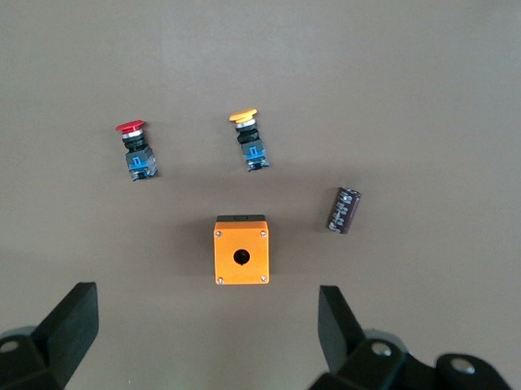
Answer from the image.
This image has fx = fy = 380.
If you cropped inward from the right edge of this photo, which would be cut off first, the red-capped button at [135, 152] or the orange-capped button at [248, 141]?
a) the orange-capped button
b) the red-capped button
a
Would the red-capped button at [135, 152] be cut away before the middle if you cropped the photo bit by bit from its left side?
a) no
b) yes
b
